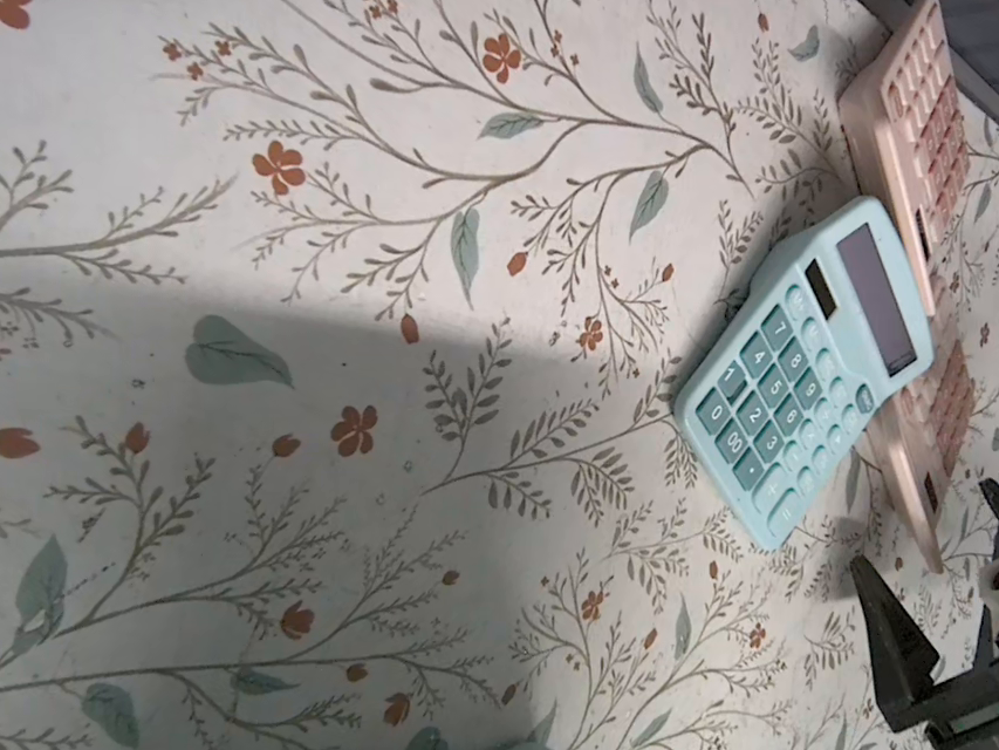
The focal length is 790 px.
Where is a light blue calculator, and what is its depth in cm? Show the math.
Pixel: (827, 346)
Edge pixels: (709, 477), (902, 246)
Size in pixels = sqrt((902 - 709)^2 + (477 - 246)^2) = 301 px
True size ≈ 14.9 cm
Distance from the camera = focal length * true size / size in pixels = 790 * 14.9 / 301 = 39.1 cm
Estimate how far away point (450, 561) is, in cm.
29.5
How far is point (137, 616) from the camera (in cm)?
22.4
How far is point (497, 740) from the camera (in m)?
0.321
